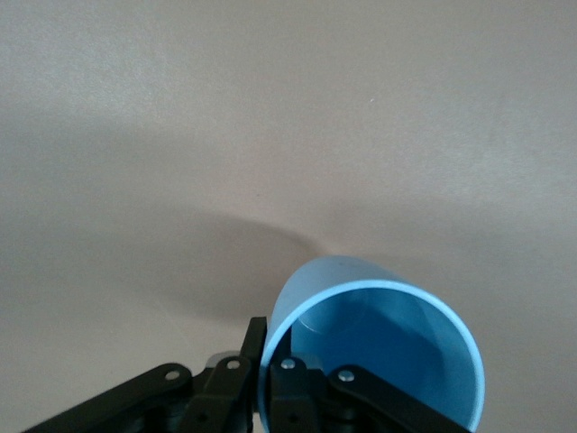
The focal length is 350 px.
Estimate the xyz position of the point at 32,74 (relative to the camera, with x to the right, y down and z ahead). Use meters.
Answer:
(-0.160, -0.090, 0.214)

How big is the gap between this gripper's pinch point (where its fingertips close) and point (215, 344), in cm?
10.2

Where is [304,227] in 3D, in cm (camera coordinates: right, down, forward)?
(0.9, 0.5, 23.7)

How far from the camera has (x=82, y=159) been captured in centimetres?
22.5

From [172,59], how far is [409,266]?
0.677 feet

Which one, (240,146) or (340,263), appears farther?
(240,146)

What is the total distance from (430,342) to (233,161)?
0.154 m

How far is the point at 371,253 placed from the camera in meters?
0.241

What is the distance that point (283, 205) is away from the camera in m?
0.233

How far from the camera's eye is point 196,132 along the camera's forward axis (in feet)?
0.732

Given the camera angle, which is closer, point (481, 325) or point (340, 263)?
point (340, 263)

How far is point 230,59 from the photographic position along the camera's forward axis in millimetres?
215

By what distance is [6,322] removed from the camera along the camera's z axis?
24.5cm

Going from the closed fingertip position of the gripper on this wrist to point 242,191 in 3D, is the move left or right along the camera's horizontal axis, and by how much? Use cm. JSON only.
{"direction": "left", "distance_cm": 2.2}

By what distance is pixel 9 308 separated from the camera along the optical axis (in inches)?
9.57

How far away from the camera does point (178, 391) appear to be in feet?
0.348

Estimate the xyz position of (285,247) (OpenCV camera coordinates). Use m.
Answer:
(-0.004, 0.019, 0.239)

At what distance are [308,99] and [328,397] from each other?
173mm

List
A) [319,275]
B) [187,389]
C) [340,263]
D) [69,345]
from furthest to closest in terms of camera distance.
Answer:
[69,345], [340,263], [319,275], [187,389]

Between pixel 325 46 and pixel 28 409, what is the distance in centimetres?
33.2

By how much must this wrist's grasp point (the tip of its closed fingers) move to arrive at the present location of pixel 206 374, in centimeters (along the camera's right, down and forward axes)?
(-1.9, -0.9, -4.5)

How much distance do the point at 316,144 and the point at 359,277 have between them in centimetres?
12.0

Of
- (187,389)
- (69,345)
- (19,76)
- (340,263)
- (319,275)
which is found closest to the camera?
(187,389)

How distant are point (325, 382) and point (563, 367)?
0.250m

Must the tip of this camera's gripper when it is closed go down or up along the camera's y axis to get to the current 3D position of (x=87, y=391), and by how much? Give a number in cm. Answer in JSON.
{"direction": "down", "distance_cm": 6.4}

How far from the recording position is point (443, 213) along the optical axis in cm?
23.7

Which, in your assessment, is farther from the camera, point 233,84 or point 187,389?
point 233,84
